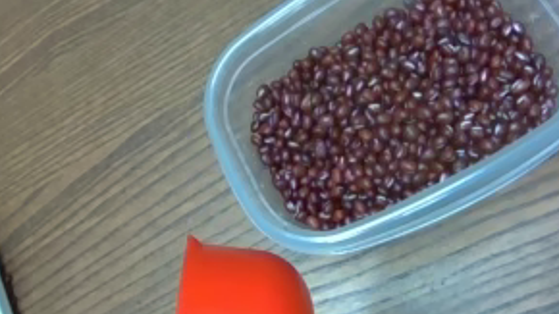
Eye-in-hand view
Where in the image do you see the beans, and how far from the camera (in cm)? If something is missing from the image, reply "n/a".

(401, 104), 30cm

